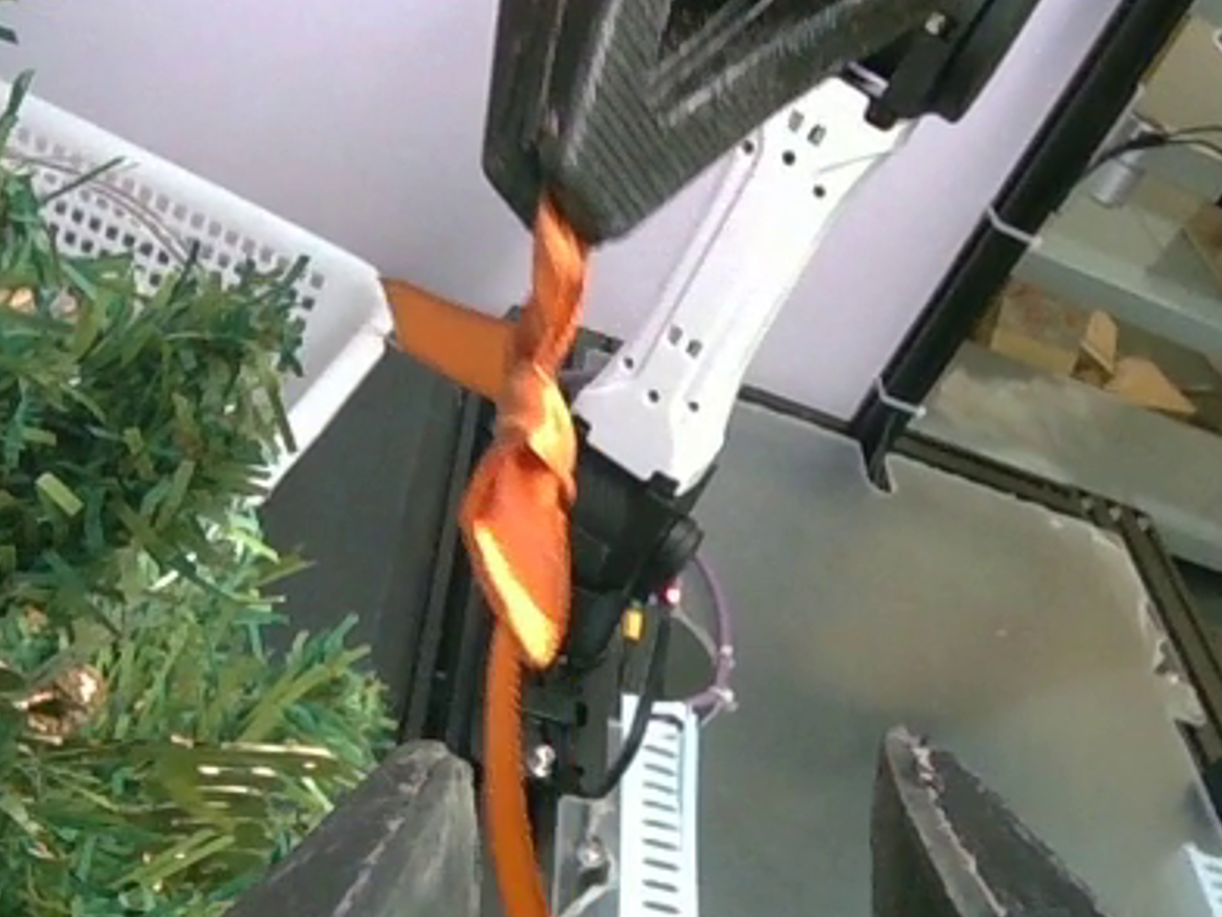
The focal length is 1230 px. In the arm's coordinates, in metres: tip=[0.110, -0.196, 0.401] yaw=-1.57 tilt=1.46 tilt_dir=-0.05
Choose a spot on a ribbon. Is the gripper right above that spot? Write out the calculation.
Ribbon: pixel (522, 519)
Where the gripper would land: below the image
Offset right in the image ≈ -0.016 m
Offset up in the image ≈ 0.036 m
Image right, in the arm's axes = (cos(yaw), sin(yaw)) = (cos(-1.57), sin(-1.57)) = (0.001, -1.000)
Image up, in the arm's axes = (-sin(yaw), cos(yaw)) = (1.000, 0.001)
Move = offset right · image right + offset up · image up = -0.016 · (0.001, -1.000) + 0.036 · (1.000, 0.001) = (0.036, 0.016) m
Target = tip + move = (0.110, -0.196) + (0.036, 0.016) = (0.146, -0.180) m
Length of the move = √(0.036² + 0.016²) = 0.039 m
Lined up (within 0.02 m)? 0.039 ≥ 0.02, so no
